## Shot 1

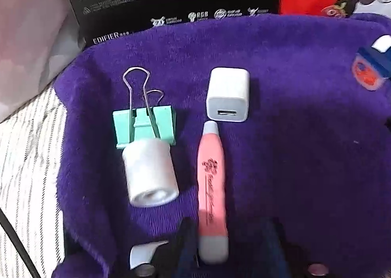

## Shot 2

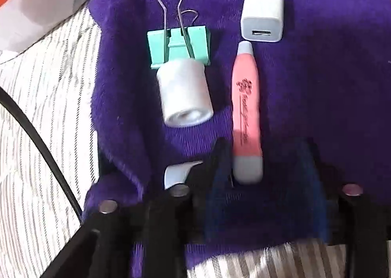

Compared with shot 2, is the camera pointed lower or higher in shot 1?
Higher
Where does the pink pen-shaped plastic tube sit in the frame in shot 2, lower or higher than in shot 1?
Higher
